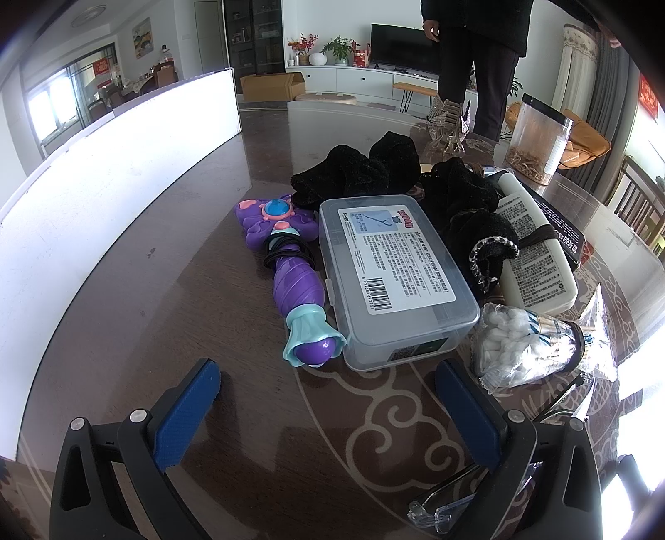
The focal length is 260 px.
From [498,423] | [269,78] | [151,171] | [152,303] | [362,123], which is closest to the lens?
[498,423]

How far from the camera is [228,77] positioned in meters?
0.21

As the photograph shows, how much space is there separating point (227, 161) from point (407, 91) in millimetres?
2440

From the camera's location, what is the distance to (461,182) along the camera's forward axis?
0.402ft

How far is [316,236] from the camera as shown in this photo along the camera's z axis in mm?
140

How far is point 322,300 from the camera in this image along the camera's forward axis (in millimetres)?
99

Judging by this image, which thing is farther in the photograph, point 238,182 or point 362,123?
point 362,123

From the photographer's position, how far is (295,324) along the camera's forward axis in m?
0.09

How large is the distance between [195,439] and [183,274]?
0.320 feet

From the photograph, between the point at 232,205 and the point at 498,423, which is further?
the point at 232,205

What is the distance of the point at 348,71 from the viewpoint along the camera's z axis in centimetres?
187.4

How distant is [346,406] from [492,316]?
0.07 meters

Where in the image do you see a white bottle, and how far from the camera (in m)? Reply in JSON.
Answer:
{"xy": [536, 258], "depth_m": 0.108}

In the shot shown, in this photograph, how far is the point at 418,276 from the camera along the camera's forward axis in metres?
0.10

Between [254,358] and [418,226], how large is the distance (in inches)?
3.93

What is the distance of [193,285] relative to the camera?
136 mm

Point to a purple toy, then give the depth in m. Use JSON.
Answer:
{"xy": [297, 283], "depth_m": 0.099}

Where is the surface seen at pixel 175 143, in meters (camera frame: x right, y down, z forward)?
(-0.149, -0.139, 0.191)

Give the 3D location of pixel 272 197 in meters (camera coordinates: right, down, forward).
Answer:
(-0.042, -0.067, 0.185)
